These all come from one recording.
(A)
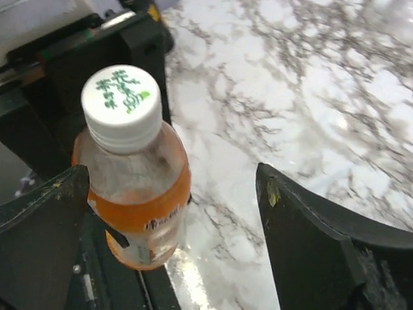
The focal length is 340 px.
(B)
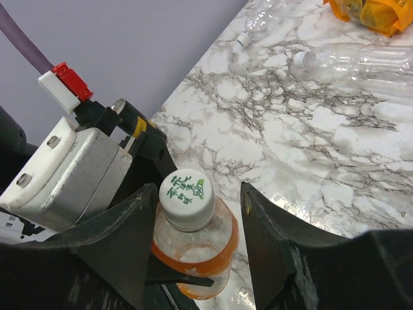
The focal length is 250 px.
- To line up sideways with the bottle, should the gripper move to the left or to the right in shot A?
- Left.
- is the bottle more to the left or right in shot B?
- Right.
